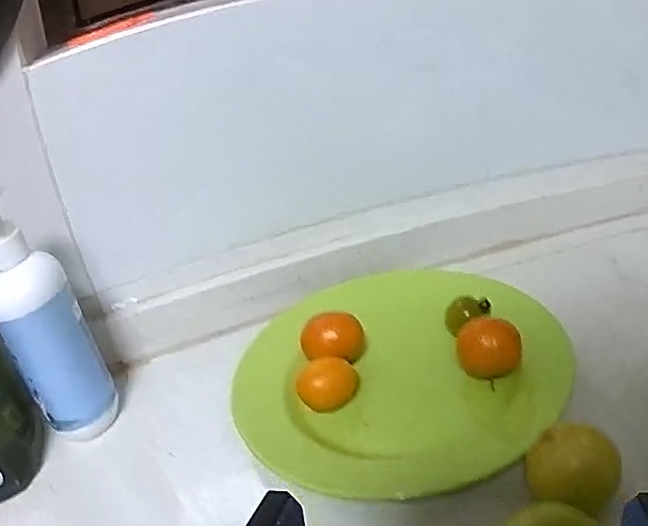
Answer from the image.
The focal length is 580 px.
As far as I can tell, the white pump bottle near (46, 335) is 0.347 metres from the camera.
The wall near (64, 124) sits 0.387 metres from the camera.
In the comparison between the spot at pixel (257, 318) and the small green fruit near (465, 309), the closer to the camera is the small green fruit near (465, 309).
Measured from the camera, the farther of the spot at pixel (575, 346) and the lime green plate near (404, 448) is the spot at pixel (575, 346).
The actual distance between the spot at pixel (639, 4) and the white pump bottle near (46, 335) is close to 0.557 metres.
From where the picture was taken, the spot at pixel (639, 4) is about 0.448 metres away.
